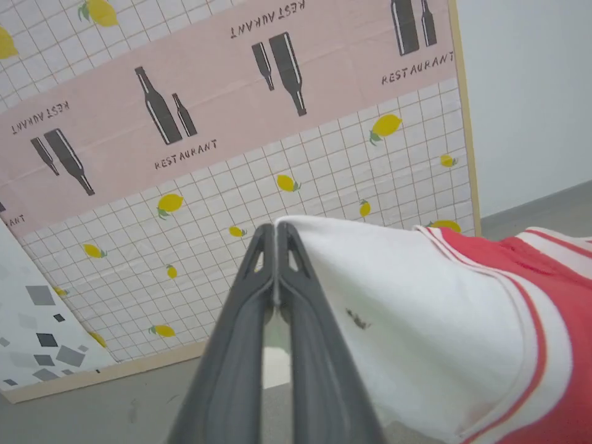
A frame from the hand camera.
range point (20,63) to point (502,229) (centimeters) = 154
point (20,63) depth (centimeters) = 60
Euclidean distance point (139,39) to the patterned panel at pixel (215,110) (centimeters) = 22
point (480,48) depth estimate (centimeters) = 91
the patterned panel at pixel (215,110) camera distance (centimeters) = 71
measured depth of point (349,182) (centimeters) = 84
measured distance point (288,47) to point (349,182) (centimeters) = 37
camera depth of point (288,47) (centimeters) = 68
